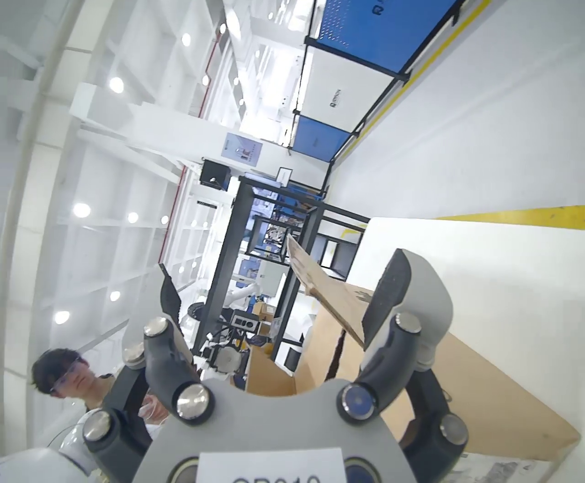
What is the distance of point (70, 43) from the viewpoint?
2484 millimetres

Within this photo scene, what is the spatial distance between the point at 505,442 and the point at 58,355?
130.4 cm

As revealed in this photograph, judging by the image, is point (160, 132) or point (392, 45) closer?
point (392, 45)

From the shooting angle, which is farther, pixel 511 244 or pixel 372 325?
pixel 511 244

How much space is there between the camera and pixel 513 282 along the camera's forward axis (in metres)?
0.249

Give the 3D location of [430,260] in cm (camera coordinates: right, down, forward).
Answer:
(27.6, 3.1, 40.6)

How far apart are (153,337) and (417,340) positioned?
0.087 m

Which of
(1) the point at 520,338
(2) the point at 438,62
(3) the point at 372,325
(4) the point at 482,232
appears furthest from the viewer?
(2) the point at 438,62

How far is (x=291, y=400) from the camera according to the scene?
60 mm

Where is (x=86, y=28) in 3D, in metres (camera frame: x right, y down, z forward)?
(-2.559, -2.854, 2.483)

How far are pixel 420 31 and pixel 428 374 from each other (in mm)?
2717

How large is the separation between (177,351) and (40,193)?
3.929 metres

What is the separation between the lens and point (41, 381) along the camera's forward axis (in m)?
0.768

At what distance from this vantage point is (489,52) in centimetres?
112.7

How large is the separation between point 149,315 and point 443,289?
111 millimetres

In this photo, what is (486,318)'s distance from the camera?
0.270 meters

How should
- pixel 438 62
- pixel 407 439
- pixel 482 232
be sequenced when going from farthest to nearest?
1. pixel 438 62
2. pixel 482 232
3. pixel 407 439

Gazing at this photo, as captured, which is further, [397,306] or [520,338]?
[520,338]

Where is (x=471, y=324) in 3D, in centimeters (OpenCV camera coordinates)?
(25.8, 10.8, 28.9)

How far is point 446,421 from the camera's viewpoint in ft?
0.201

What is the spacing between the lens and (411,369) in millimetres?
65

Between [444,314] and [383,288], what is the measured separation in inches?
0.91

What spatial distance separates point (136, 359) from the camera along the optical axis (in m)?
0.075
